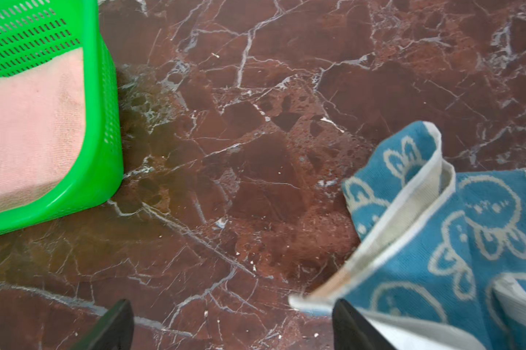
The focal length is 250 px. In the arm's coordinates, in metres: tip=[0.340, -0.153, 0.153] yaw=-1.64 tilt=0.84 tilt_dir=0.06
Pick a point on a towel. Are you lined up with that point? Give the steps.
Towel: pixel (452, 253)
Going straight down, the gripper lands at: (252, 293)
Gap right in the picture ~ 0.156 m
Gap up in the picture ~ 0.028 m
Picture right, in the arm's axes = (cos(yaw), sin(yaw)) = (cos(-1.64), sin(-1.64)) = (-0.069, -0.998)
Picture up, in the arm's axes = (-sin(yaw), cos(yaw)) = (0.998, -0.069)
Move = gap right * picture right + gap up * picture up = 0.156 * (-0.069, -0.998) + 0.028 * (0.998, -0.069) = (0.017, -0.158) m
Goal = tip + move = (0.340, -0.153) + (0.017, -0.158) = (0.357, -0.311) m
Length of the move = sqrt(0.017**2 + (-0.158)**2) = 0.159 m
Lined up (within 0.02 m)? 0.159 >= 0.02, so no
